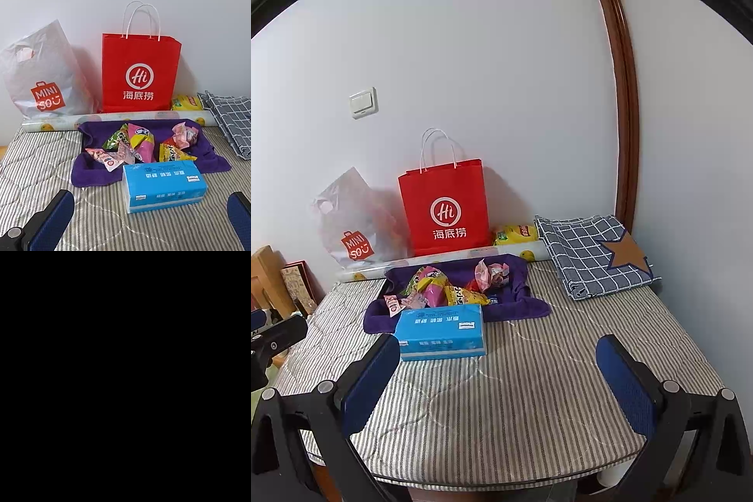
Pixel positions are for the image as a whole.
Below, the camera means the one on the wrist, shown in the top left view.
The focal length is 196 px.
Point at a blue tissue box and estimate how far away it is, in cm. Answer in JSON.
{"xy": [163, 186], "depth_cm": 35.5}
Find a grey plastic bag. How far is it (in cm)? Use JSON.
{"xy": [42, 74], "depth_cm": 45.6}
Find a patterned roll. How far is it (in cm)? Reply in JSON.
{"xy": [58, 123], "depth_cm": 53.6}
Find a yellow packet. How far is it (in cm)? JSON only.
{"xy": [187, 102], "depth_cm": 71.6}
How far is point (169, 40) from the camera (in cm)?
58.4
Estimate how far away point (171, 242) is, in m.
0.32
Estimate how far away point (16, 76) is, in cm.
43.9
